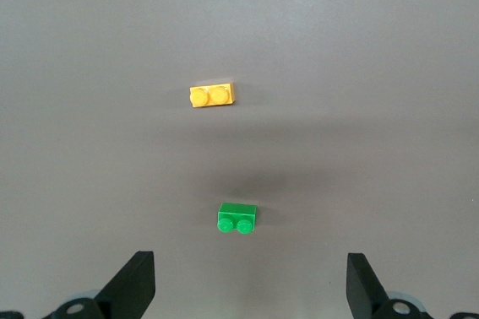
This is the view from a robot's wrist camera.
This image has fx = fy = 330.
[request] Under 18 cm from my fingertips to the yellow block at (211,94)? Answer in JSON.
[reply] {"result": false}
